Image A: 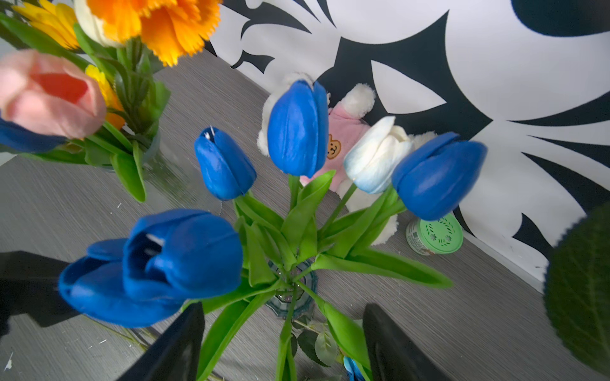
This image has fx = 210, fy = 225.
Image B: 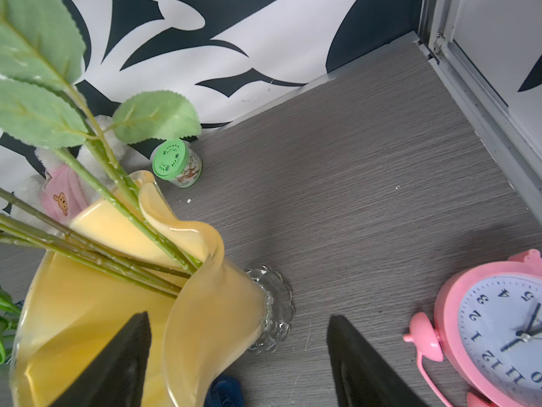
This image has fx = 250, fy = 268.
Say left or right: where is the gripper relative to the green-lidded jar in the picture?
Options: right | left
right
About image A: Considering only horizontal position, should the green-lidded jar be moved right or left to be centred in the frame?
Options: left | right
left
